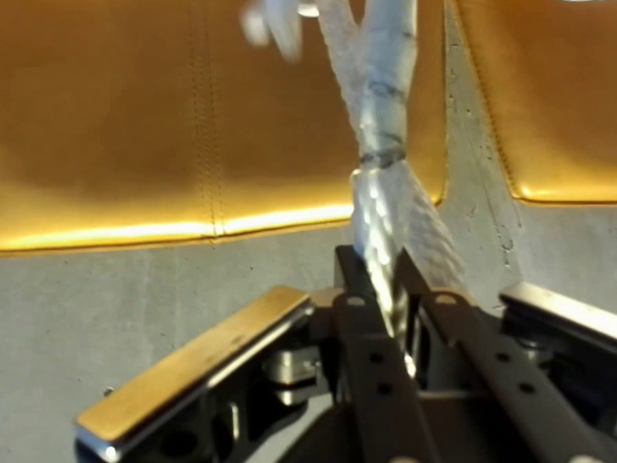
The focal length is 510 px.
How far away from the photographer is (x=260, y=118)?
37.8 centimetres

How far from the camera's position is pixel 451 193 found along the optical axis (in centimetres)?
53.4

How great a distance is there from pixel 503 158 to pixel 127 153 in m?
0.30

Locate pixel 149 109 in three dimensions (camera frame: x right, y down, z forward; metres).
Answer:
(-0.116, -0.090, 0.368)

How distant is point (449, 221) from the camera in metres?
0.53

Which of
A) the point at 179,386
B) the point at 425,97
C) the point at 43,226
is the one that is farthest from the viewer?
the point at 425,97

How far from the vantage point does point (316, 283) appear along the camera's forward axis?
47.6 centimetres

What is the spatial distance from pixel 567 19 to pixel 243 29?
0.949ft

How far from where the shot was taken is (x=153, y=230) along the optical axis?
0.36m

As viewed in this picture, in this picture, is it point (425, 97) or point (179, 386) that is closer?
point (179, 386)

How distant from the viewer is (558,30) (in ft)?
1.49

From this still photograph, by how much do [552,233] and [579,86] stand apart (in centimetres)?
15.3

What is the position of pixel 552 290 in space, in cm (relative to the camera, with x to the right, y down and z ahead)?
(24.0, 5.8, 51.1)

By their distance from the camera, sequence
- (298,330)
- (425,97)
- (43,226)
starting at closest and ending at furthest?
1. (298,330)
2. (43,226)
3. (425,97)

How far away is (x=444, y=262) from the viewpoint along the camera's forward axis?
0.15 m

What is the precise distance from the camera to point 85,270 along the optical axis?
0.45 metres

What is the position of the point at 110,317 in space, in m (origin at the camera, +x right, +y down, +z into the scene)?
(-0.173, 0.075, 0.438)

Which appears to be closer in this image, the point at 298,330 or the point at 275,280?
the point at 298,330

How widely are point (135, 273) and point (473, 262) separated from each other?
0.33m

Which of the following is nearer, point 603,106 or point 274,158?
point 274,158

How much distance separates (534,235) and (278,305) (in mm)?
467

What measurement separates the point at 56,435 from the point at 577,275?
50.1 centimetres

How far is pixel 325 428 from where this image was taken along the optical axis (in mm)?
88
